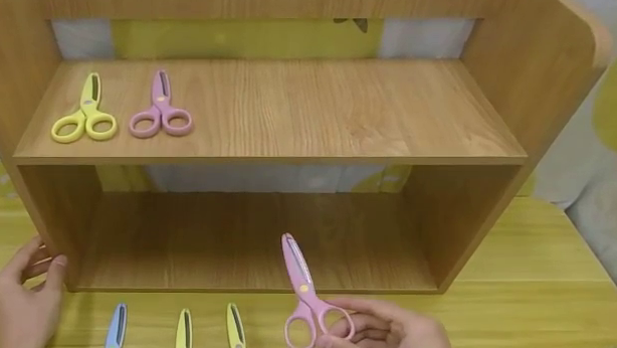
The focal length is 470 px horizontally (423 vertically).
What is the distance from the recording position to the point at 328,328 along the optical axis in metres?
0.425

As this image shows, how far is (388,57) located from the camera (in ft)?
2.056

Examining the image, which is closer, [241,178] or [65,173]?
[65,173]

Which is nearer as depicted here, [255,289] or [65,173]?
[65,173]

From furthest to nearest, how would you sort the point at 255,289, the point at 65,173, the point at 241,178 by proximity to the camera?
the point at 241,178
the point at 255,289
the point at 65,173

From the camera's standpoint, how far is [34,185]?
46.2 centimetres

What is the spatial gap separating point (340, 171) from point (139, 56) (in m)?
0.344

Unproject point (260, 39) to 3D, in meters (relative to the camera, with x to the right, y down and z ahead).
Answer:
(-0.058, -0.172, 0.571)

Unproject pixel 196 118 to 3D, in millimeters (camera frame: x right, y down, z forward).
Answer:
(-114, -64, 482)

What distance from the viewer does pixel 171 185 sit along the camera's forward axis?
725 mm

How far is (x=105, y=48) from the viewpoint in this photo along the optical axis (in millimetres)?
573

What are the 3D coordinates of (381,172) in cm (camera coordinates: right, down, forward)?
(10.7, -0.1, 74.9)

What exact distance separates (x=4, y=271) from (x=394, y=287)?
0.479m

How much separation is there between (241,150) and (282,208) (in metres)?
0.302

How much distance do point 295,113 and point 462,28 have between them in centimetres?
23.2

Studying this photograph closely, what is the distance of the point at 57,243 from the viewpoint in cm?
51.5

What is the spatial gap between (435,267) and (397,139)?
0.283 m

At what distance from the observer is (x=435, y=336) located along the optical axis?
39.2cm

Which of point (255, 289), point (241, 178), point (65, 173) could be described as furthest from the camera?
point (241, 178)

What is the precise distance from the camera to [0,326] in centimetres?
42.4

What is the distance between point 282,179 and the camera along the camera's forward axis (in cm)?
74.8

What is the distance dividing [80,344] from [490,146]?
0.515 metres
